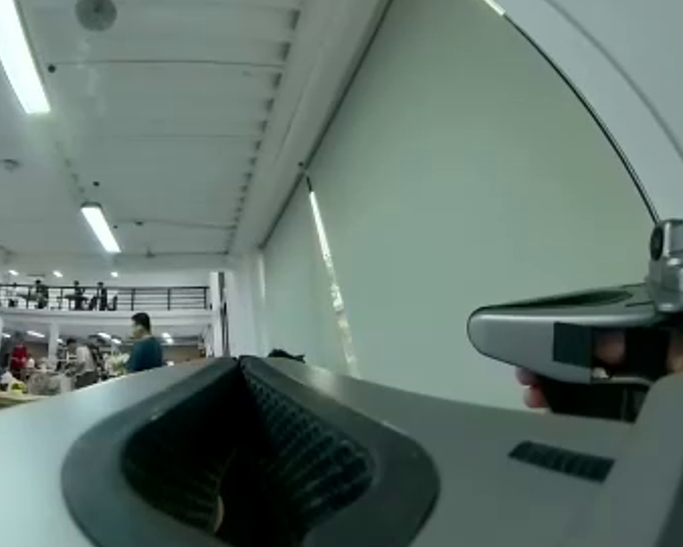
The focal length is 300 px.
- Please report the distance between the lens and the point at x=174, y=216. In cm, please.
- approx. 367.4 centimetres
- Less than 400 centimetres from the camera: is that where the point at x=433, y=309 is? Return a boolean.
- true
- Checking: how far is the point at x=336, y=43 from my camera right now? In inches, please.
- approx. 66.4 inches
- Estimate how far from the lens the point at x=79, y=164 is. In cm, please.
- approx. 222.1 centimetres
